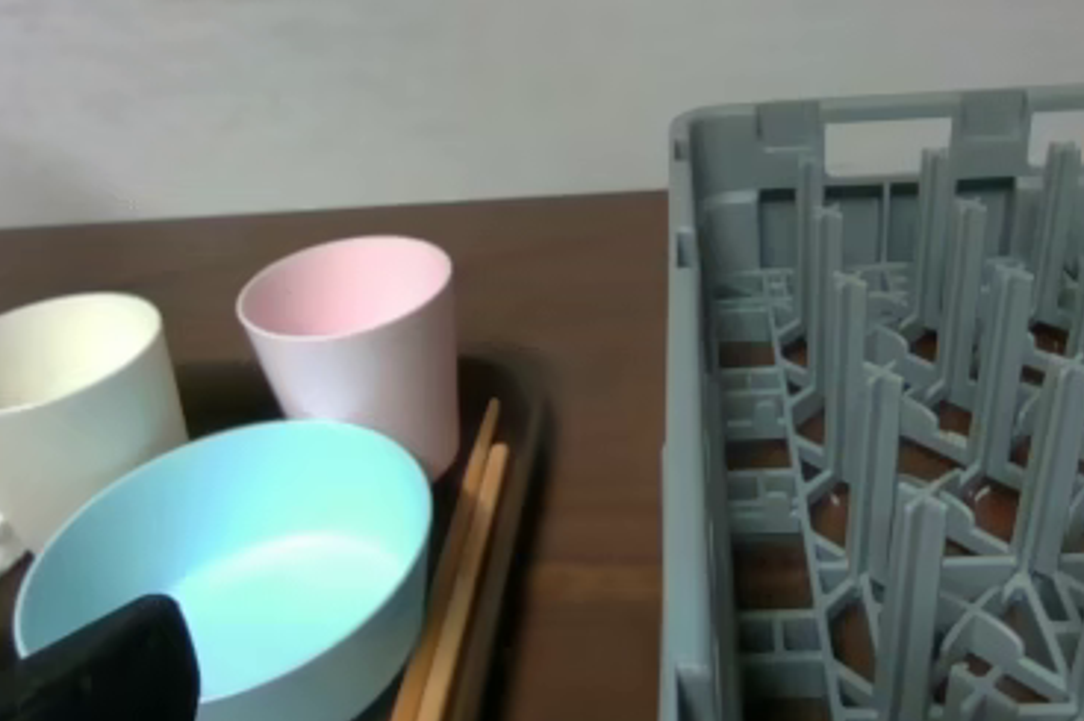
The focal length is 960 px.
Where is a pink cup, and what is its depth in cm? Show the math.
Location: (378, 372)
Edges: (262, 363), (454, 355)
Size in the image = √((454 - 262)² + (363 - 355)²) = 192 px
True size ≈ 6.6 cm
Depth = focal length · true size / size in the image = 960 · 6.6 / 192 = 33.0 cm
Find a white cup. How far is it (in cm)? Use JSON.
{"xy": [39, 451], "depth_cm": 30.2}
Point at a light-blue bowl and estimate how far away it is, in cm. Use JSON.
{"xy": [260, 525], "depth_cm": 33.4}
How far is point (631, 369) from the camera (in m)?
0.444
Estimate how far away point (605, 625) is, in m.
0.312
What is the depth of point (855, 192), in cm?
46.5
